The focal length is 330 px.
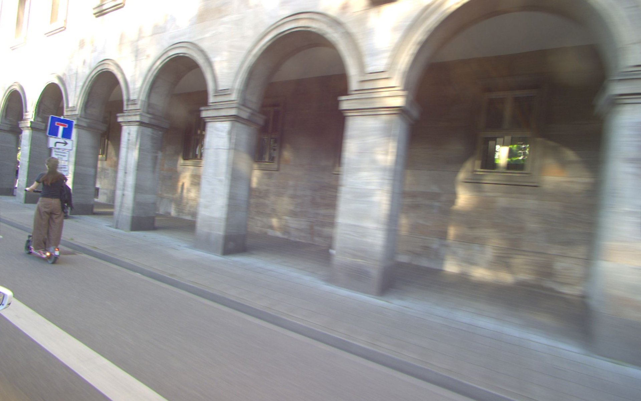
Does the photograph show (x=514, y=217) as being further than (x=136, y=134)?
No

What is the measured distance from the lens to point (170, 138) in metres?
13.9

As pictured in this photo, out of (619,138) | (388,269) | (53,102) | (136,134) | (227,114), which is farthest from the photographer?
(53,102)

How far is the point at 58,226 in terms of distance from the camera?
5660mm

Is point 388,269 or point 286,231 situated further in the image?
point 286,231

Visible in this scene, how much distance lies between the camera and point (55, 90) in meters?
12.7

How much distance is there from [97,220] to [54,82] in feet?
17.9

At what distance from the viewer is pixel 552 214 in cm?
703

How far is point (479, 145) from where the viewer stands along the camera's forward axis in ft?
26.5

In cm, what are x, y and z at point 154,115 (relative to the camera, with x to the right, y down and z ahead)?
(-475, -257, 933)

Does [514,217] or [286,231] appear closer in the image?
[514,217]

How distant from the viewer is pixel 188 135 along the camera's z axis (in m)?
13.3

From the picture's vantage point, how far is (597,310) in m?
3.98

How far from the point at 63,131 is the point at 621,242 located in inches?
524

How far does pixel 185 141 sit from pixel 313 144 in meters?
6.21

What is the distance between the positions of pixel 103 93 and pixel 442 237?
11548mm

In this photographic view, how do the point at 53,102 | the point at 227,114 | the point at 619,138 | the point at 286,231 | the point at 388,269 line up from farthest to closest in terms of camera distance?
the point at 53,102, the point at 286,231, the point at 227,114, the point at 388,269, the point at 619,138

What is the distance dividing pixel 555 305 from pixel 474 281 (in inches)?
62.5

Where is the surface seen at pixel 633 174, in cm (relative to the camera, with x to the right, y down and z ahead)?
(359, -39, 379)

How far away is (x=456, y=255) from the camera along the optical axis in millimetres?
7964

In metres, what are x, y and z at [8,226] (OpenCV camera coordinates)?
(-8.41, 0.44, 8.82)

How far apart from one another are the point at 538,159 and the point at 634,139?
3.53 metres

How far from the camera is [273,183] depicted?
1096 cm
